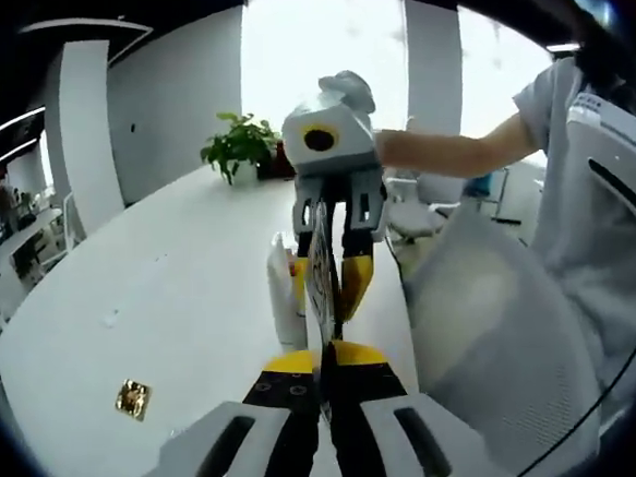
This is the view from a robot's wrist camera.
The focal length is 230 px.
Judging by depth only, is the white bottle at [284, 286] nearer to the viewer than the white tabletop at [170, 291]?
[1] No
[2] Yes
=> [2] Yes
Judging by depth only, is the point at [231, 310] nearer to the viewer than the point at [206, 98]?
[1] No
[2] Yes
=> [2] Yes
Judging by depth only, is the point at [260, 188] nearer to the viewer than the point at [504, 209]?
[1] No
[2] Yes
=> [2] Yes
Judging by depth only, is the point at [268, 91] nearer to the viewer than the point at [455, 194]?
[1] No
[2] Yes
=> [1] No
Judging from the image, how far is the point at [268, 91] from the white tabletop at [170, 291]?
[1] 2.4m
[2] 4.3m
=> [1] 2.4m
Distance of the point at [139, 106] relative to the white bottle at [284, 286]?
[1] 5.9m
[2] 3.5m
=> [2] 3.5m
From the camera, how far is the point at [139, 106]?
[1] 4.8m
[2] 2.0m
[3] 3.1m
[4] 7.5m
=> [2] 2.0m
